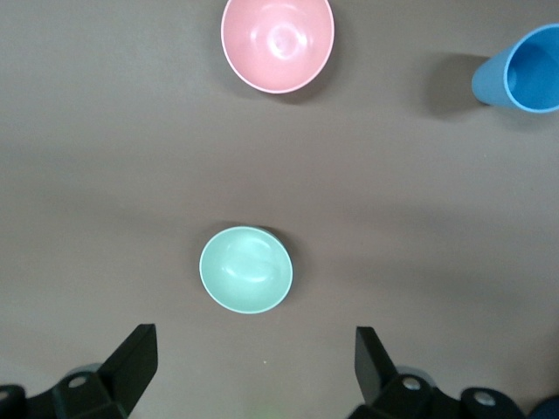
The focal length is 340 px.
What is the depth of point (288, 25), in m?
0.436
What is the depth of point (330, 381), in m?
0.585
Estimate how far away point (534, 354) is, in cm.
53.5
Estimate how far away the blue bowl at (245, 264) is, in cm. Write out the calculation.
Physical size ≈ 13.8 cm
Edges: (199, 270), (292, 270)
Size in pixels = 292 - 199 = 93 px
Depth = focal length × physical size / size in pixels = 340 × 13.8 / 93 = 50.5 cm
